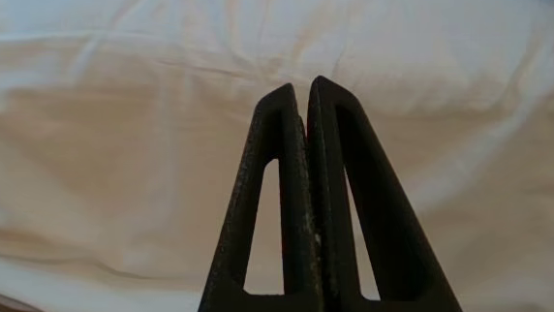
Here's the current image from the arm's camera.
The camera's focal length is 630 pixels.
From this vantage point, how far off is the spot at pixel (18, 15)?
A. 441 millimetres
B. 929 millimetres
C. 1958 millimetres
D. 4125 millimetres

A.

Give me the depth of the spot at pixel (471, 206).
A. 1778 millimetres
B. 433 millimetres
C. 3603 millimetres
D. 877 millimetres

B.

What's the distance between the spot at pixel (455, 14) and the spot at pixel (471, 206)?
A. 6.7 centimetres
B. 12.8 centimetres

B.

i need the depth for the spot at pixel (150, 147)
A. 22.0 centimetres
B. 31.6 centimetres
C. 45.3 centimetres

C.

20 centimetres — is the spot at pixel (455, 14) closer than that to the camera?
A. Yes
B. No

B.

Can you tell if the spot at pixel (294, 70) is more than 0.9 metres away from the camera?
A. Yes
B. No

B.

